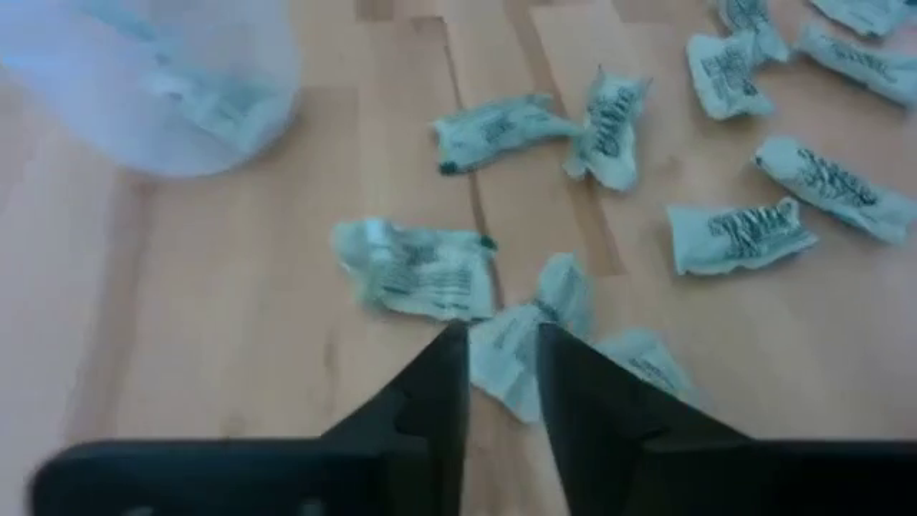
For the fingers to point straight at the pale green paper sachet located at 419,267, how much horizontal and vertical travel is needed? I need it in cm.
=> left by 2.5 cm, then up by 0.2 cm
In the approach direction, what's the distance between the fingertips and the pale green paper sachet located at 419,267? I need it in cm.
=> 4.7 cm
